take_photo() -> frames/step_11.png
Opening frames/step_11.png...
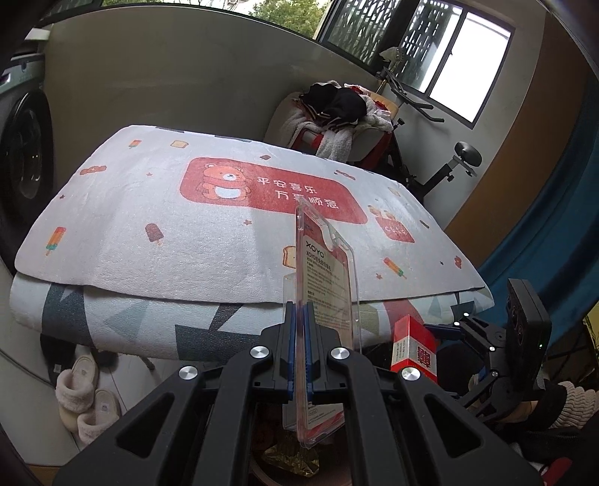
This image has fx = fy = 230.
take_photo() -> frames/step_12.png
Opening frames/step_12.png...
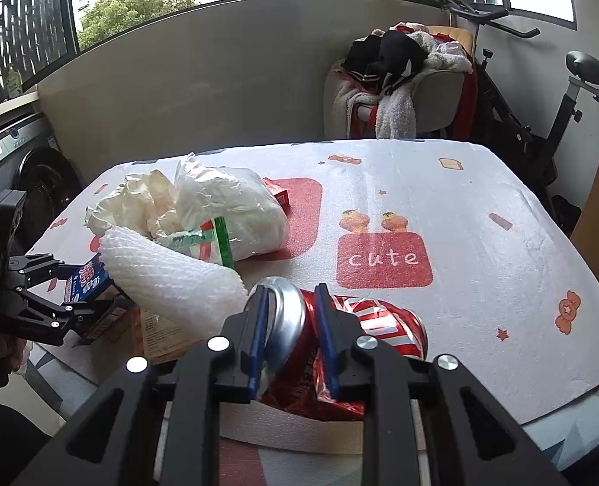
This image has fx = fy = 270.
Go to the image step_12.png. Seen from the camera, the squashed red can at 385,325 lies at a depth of 4 inches.
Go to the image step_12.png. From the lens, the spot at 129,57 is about 29 inches away.
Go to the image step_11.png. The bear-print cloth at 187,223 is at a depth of 12 inches.
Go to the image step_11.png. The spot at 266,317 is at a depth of 10 inches.
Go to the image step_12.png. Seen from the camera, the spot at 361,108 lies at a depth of 37 inches.
